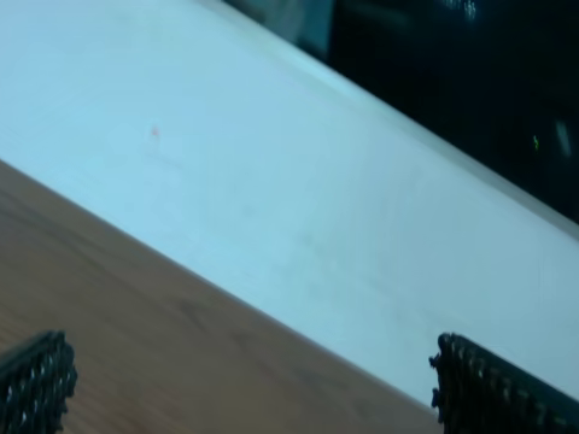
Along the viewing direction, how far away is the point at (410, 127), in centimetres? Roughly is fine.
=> 58 centimetres.
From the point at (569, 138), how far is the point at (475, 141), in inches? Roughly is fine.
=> 5 inches.
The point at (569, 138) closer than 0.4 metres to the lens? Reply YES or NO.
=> NO.
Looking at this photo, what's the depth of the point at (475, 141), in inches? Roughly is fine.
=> 24 inches.
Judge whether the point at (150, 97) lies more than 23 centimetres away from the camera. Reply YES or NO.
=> YES.
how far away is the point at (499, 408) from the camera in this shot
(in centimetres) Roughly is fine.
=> 8 centimetres.
